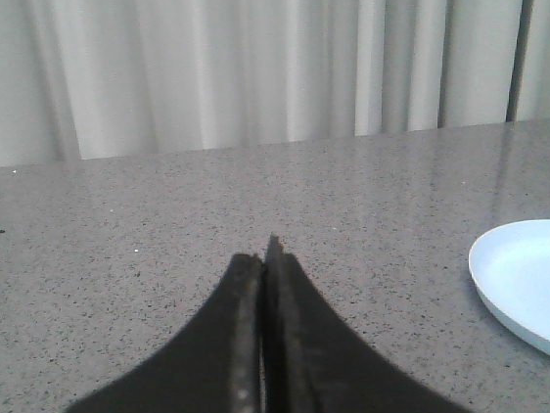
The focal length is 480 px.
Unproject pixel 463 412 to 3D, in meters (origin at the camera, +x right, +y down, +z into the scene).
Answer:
(0.024, 0.026, 0.063)

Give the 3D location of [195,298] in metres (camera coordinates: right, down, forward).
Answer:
(-0.066, 0.076, 0.400)

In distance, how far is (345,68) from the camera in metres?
0.716

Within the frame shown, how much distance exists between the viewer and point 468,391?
1.010 feet

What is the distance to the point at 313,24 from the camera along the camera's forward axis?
675 mm

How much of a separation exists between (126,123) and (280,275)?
25.77 inches

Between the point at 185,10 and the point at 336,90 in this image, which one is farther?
the point at 336,90

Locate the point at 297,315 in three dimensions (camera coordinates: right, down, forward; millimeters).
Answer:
(4, 20, 88)

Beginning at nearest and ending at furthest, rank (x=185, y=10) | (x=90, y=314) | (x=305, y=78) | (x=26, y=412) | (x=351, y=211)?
(x=26, y=412)
(x=90, y=314)
(x=351, y=211)
(x=185, y=10)
(x=305, y=78)

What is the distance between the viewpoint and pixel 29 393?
319 millimetres

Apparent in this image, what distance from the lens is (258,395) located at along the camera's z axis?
7.7cm

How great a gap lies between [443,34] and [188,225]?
48.2cm

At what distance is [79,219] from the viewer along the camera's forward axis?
53.7cm

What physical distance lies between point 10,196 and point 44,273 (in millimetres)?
213

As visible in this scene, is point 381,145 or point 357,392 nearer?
point 357,392

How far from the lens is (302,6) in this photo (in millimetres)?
655

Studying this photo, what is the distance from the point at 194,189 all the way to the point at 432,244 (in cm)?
28.9

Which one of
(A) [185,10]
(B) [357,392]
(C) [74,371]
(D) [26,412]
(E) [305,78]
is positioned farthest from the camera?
(E) [305,78]

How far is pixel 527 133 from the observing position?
28.46 inches

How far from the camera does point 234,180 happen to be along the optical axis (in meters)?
0.616

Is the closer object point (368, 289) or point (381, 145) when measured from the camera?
point (368, 289)

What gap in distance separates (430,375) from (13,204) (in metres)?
0.505

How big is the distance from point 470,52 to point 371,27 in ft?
0.558
